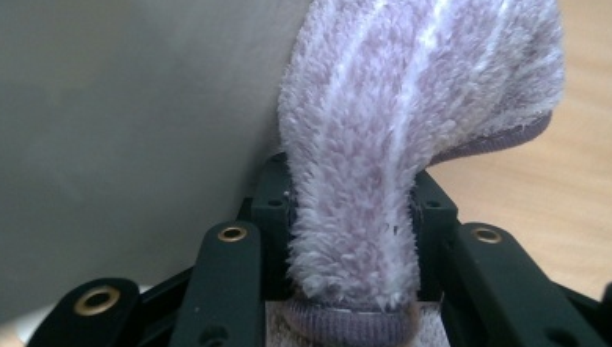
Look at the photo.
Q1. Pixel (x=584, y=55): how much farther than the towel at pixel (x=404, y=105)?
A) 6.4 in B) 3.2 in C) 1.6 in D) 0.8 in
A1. A

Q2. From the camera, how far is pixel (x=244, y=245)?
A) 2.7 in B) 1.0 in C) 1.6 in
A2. A

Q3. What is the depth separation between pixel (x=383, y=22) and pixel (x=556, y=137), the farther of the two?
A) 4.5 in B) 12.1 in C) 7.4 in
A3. A

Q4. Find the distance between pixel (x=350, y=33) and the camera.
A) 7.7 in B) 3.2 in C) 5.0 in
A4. B

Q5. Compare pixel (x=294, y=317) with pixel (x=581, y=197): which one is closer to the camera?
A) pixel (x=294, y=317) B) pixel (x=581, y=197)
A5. A

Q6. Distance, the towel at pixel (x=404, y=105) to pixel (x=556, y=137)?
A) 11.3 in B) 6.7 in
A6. B

